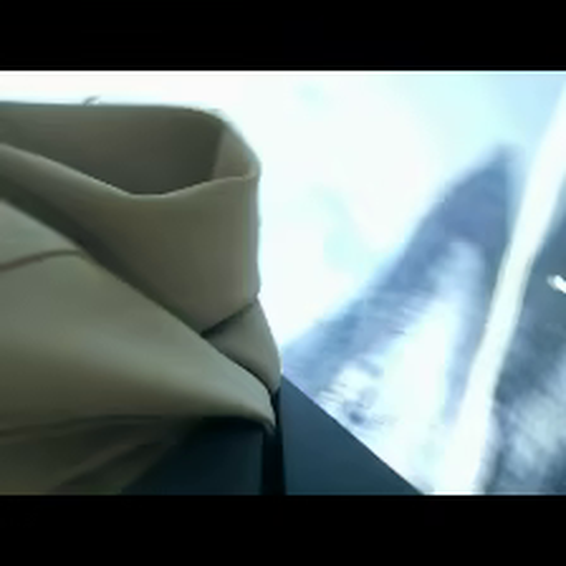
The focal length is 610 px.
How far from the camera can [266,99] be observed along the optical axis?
337mm

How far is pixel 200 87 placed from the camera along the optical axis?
1.057ft
